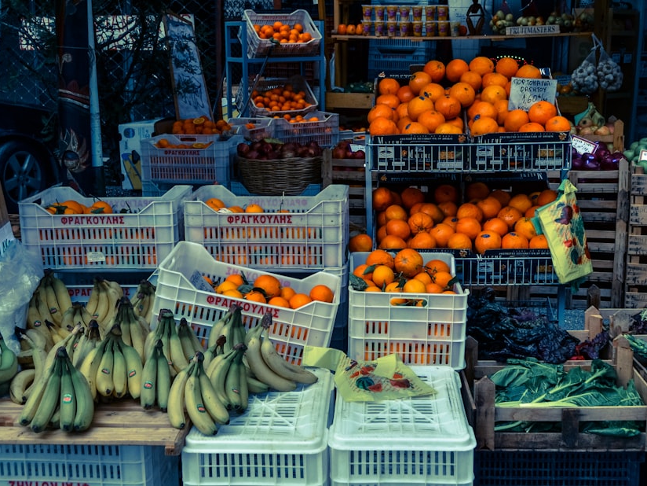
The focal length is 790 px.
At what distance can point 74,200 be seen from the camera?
202 inches

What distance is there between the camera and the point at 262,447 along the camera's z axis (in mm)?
3107

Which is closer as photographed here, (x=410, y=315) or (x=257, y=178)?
(x=410, y=315)

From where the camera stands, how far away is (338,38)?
1035cm

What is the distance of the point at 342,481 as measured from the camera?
3.15m

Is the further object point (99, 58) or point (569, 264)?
point (99, 58)

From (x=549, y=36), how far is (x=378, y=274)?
690 cm

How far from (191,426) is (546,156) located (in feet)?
8.98

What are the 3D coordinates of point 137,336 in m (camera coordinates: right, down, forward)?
(-0.91, 0.46, 3.83)

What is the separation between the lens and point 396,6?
9.90 metres

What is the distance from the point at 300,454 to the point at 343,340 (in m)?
1.53

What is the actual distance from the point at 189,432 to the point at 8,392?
979 millimetres

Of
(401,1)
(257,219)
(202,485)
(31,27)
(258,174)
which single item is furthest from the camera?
(401,1)

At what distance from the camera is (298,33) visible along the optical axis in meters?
9.31

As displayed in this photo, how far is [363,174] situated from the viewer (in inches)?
238

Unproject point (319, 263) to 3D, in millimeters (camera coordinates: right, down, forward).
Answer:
(-25, 121, 4605)

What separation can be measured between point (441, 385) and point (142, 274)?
2.20 m

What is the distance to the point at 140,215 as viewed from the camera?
465 centimetres

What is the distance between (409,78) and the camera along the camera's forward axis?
18.7 feet

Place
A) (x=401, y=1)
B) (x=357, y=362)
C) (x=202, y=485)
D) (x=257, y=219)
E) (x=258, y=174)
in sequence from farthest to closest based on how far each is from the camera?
1. (x=401, y=1)
2. (x=258, y=174)
3. (x=257, y=219)
4. (x=357, y=362)
5. (x=202, y=485)

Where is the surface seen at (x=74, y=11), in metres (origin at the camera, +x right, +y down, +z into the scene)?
(-1.89, -1.76, 5.97)

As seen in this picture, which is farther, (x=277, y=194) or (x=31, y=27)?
(x=31, y=27)

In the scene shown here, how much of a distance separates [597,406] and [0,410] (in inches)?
104
